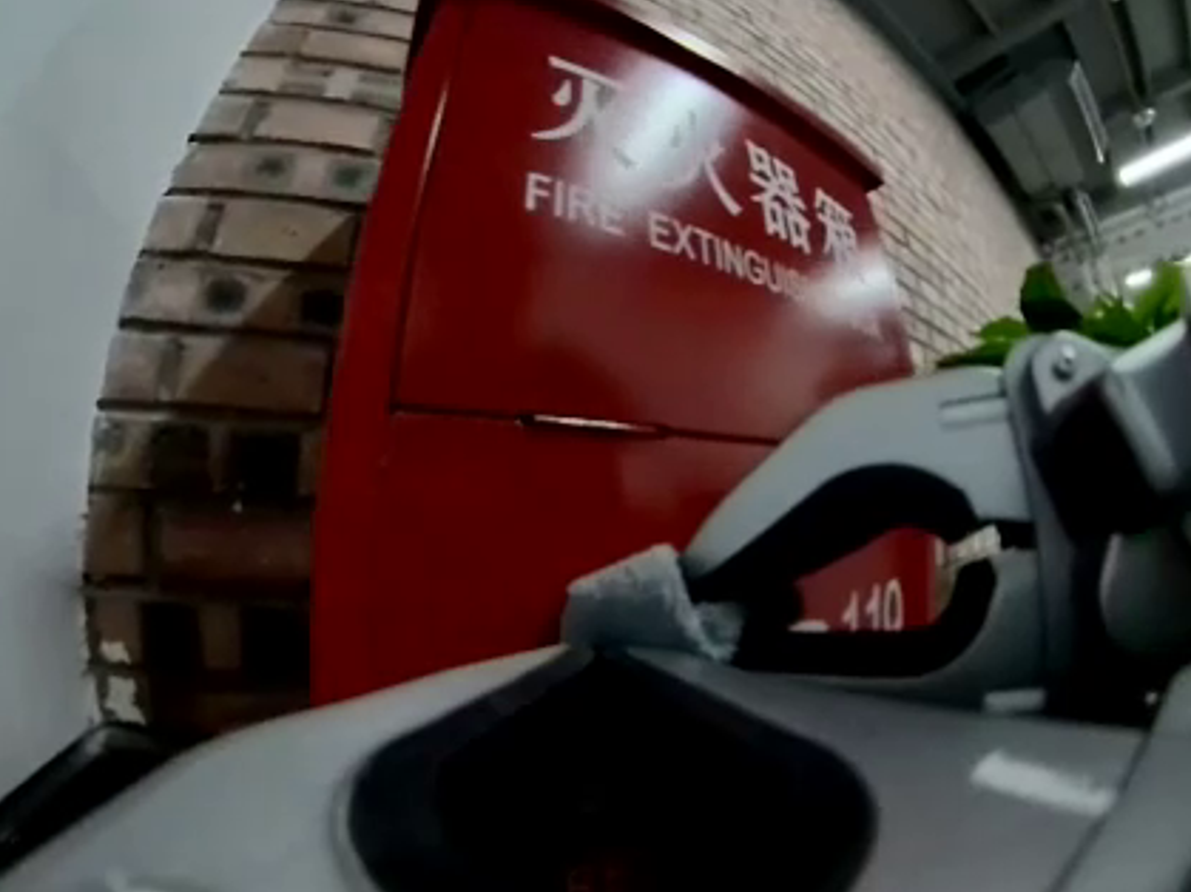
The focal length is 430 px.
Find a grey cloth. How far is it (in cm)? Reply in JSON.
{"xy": [638, 595], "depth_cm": 10.2}
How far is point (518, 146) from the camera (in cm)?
14.4
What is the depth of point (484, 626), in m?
0.115
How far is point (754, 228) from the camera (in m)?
0.195
